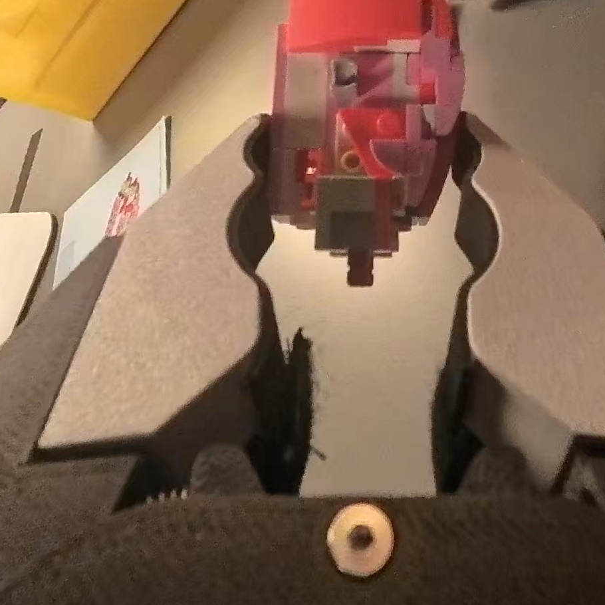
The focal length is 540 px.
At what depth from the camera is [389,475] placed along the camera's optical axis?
0.173 m

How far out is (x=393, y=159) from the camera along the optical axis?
112 millimetres

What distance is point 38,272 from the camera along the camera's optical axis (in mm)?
408

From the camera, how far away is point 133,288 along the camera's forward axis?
87 millimetres

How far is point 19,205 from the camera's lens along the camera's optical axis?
0.493 meters

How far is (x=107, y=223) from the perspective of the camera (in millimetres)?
356

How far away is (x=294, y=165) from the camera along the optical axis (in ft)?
0.401

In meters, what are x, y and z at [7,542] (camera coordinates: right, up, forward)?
(-0.028, -0.022, 0.065)

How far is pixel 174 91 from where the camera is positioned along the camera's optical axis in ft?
1.118

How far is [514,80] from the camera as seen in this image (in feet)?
0.532
